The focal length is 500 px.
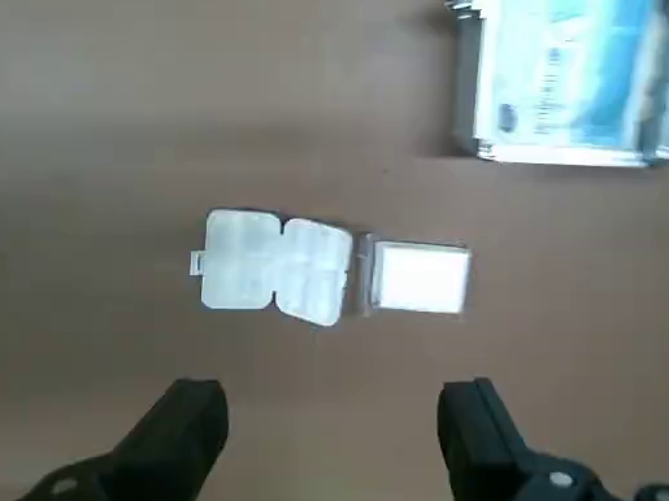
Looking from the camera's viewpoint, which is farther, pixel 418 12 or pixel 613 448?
pixel 613 448

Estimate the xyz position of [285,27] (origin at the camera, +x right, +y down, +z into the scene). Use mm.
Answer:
(-48, -216, 483)

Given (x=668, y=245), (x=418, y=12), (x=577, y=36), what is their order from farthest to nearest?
(x=668, y=245), (x=418, y=12), (x=577, y=36)

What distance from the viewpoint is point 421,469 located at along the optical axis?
629mm

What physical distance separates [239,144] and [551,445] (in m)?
0.516

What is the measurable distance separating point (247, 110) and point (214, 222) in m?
0.119

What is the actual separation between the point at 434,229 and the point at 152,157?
305 mm

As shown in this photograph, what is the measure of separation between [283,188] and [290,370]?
215 millimetres

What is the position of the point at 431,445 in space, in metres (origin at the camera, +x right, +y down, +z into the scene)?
(0.120, 0.240, 0.618)

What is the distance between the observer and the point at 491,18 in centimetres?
37.5

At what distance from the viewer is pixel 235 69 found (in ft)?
1.633

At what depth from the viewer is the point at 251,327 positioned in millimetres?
582

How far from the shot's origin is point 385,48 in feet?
1.584

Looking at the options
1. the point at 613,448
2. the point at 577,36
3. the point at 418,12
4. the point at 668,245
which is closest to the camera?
the point at 577,36

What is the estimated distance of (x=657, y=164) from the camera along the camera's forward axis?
15.55 inches

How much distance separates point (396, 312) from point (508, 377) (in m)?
0.158

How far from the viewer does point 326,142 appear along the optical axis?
51.5 centimetres

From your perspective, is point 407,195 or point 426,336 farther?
point 426,336

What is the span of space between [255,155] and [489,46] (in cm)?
25.5

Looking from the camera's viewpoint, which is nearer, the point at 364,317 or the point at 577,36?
the point at 577,36

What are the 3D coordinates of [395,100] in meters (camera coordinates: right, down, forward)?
(0.062, -0.151, 0.498)

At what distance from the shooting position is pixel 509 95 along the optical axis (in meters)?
0.415

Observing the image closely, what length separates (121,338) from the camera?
594 millimetres
